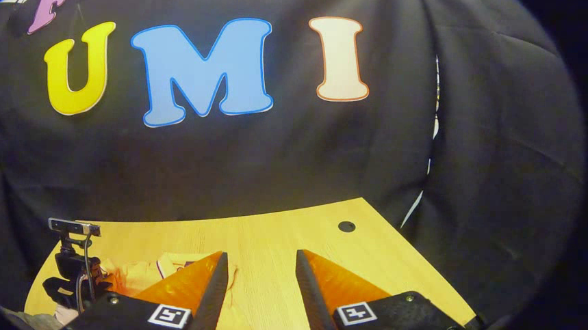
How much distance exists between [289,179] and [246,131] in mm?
225

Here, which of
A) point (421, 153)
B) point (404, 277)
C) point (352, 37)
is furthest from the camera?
point (421, 153)

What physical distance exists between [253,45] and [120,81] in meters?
0.403

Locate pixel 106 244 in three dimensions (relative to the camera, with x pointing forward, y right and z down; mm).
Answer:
(457, -575, 298)

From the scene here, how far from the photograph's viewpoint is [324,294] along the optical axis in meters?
0.090

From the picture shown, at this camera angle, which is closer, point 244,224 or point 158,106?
point 158,106

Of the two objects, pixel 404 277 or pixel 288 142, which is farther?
pixel 288 142

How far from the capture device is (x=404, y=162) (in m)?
0.800

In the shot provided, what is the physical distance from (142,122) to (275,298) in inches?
24.67

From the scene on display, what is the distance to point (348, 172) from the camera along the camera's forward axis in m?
0.759

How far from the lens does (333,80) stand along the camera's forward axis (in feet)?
2.010

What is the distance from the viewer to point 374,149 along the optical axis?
29.37 inches

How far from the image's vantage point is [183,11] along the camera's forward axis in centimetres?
41.6

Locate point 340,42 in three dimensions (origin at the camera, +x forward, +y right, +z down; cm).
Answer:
(56.9, 15.8, -42.2)

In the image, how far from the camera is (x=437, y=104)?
713 mm

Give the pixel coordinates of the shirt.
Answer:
(144, 272)

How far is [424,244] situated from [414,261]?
0.286 m

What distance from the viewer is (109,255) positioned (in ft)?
1.378
